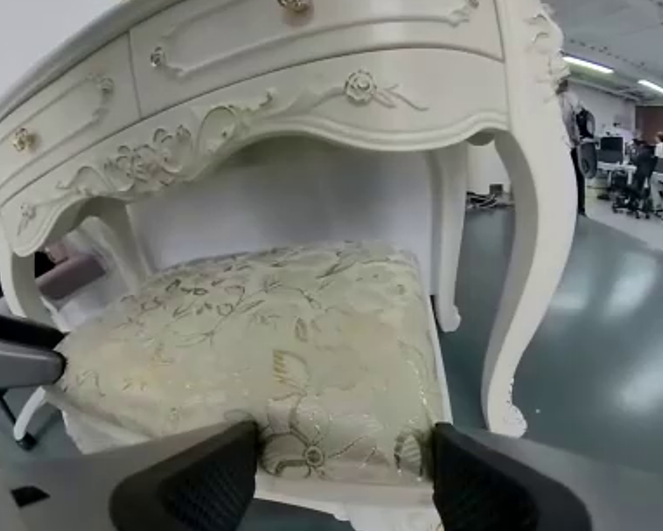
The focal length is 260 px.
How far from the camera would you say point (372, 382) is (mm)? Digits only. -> 95
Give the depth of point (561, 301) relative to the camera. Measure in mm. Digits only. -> 769
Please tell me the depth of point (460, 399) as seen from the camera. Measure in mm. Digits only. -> 503
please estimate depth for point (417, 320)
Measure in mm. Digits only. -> 120
